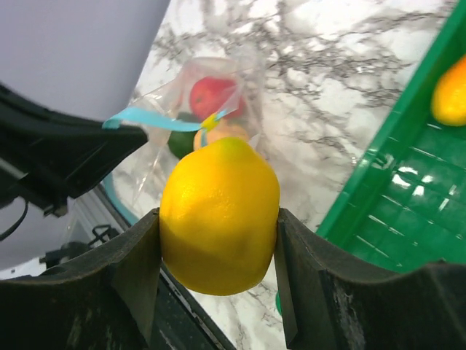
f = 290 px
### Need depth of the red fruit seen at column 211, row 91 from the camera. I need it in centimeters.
About 40.8 centimeters.

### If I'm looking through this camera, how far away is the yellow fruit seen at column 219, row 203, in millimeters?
116 millimeters, roughly.

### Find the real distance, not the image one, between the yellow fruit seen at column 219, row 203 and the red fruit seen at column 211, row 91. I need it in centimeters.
Approximately 32.3 centimeters.

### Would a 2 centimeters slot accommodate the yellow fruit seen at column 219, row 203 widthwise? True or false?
false

